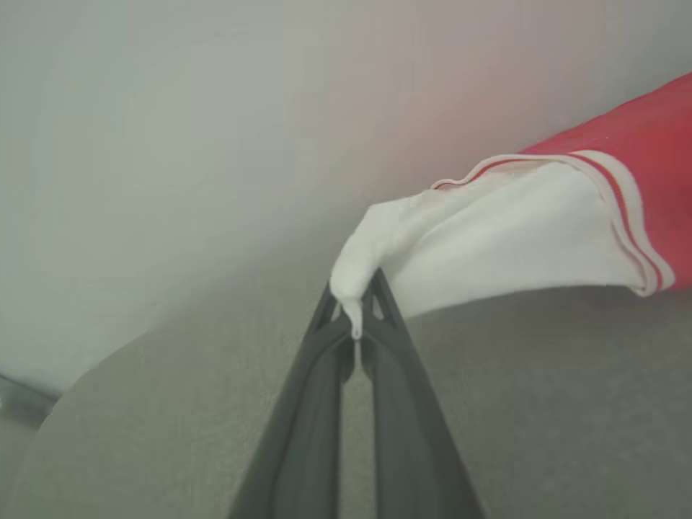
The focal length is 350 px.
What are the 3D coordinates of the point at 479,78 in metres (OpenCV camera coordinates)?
(0.123, -0.168, 0.311)

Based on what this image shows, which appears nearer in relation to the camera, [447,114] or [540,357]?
[540,357]

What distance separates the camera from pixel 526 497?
0.491 feet

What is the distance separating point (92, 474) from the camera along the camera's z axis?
0.270 meters

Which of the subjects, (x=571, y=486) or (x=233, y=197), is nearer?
(x=571, y=486)

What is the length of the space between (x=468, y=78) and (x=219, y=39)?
0.733ft

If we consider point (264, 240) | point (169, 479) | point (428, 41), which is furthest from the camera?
point (264, 240)

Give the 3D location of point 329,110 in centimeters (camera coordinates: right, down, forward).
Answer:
(-1.6, -14.4, 33.8)

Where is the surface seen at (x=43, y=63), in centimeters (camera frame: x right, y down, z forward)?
(-27.8, -18.0, 32.5)

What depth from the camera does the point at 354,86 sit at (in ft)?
1.060

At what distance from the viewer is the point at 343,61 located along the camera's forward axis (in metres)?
0.308

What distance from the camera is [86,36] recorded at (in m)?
0.314

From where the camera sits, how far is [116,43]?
0.318 metres

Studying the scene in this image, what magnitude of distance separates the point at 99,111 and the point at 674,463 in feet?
1.637

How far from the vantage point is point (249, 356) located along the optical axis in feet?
0.948

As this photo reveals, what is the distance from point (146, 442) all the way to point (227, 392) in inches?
2.67

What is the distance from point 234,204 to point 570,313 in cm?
34.5

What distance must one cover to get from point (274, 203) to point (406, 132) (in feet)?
0.540

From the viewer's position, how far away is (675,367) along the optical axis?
15.8 cm

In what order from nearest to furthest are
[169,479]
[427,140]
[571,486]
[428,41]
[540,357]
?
[571,486]
[540,357]
[169,479]
[428,41]
[427,140]

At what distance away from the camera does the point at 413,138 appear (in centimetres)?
35.1

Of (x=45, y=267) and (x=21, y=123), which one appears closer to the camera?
(x=21, y=123)

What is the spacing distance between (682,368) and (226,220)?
0.415 metres
